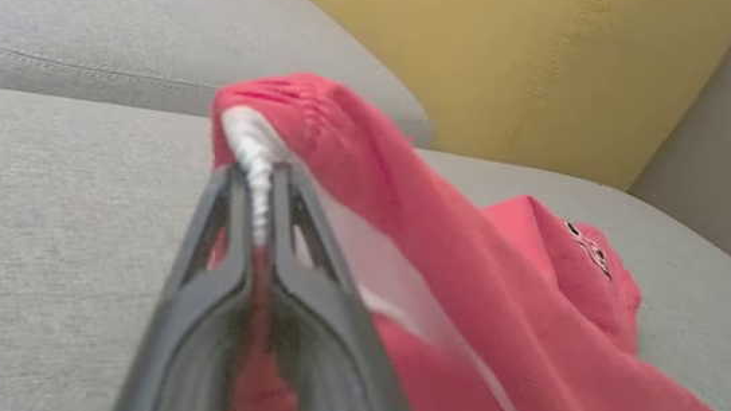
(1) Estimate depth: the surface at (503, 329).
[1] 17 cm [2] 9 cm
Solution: 1
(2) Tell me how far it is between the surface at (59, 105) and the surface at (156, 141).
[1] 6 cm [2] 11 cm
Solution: 1
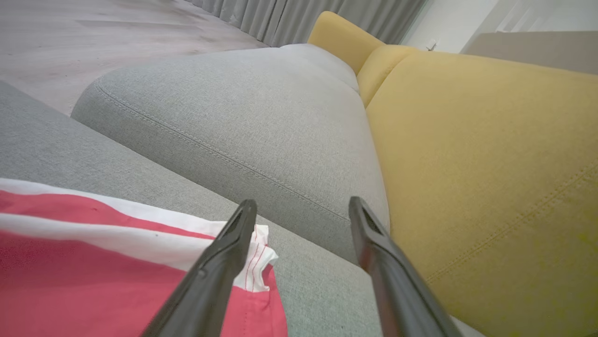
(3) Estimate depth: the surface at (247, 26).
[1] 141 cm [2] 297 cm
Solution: 2
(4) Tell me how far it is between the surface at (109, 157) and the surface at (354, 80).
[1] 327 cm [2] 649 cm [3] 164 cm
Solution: 3
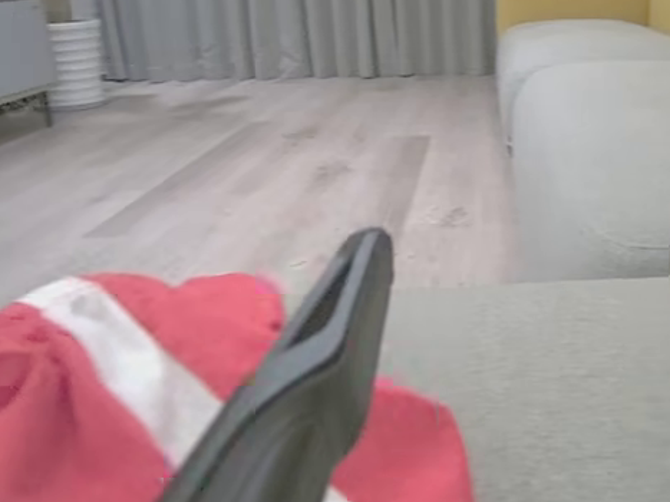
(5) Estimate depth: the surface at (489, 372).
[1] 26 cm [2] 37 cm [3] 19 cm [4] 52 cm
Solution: 2
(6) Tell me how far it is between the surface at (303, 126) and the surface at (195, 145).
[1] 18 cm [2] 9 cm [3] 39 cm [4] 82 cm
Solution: 3
